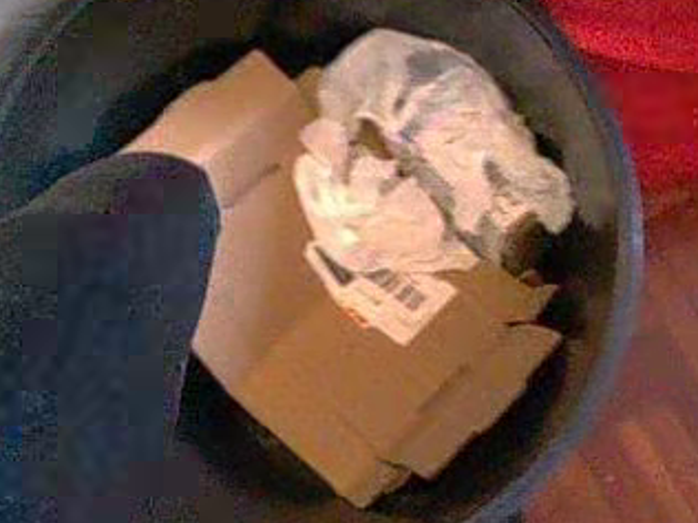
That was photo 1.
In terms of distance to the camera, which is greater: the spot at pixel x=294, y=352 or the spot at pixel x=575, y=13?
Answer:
I think the spot at pixel x=294, y=352.
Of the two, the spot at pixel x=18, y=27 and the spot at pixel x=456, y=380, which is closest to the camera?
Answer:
The spot at pixel x=18, y=27 is closest.
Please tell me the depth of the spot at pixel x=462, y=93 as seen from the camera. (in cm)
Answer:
Roughly 44.9 centimetres.
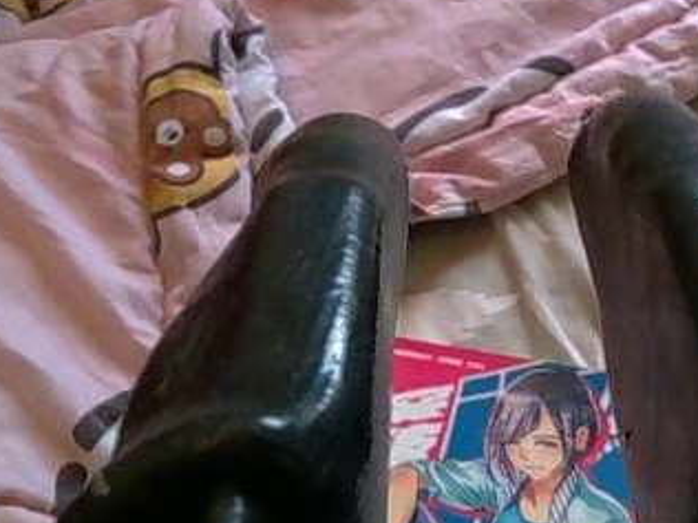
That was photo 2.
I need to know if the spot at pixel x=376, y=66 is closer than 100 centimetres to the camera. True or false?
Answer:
True.
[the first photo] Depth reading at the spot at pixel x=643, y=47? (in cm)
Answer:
Its depth is about 36.8 centimetres.
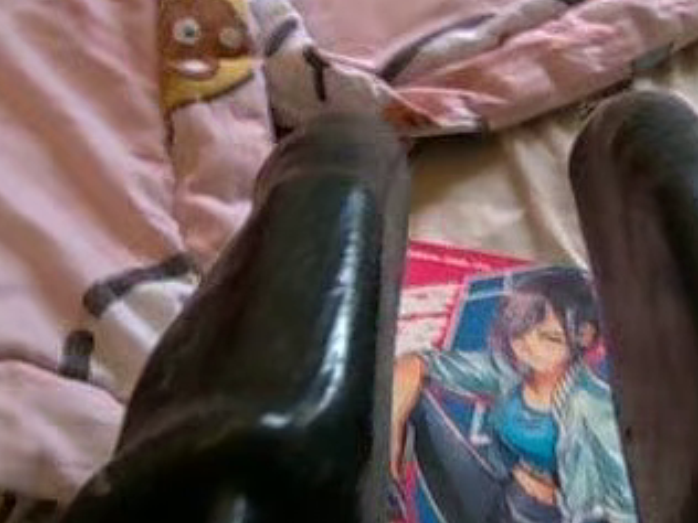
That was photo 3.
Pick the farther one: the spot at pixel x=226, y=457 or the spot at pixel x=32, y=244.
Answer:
I'd go with the spot at pixel x=32, y=244.
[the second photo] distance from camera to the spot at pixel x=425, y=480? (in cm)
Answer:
That's 37.1 centimetres.
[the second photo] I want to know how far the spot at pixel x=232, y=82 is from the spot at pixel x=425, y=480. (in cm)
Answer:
It comes to 20.9 centimetres.
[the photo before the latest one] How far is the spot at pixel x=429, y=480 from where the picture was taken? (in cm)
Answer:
I'd estimate 37.1 centimetres.
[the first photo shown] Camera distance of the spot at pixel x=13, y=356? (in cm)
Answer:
Around 6.5 centimetres.
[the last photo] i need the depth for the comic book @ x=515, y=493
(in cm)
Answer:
33.3 centimetres from the camera.
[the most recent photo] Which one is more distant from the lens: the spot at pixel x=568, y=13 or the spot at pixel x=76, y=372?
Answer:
I think the spot at pixel x=568, y=13.
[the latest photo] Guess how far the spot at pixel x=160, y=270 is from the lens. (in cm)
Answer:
About 37.6 centimetres from the camera.
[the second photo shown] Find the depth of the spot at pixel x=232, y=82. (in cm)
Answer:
Around 43.7 centimetres.
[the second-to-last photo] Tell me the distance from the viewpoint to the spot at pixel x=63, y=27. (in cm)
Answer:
53.9 centimetres from the camera.
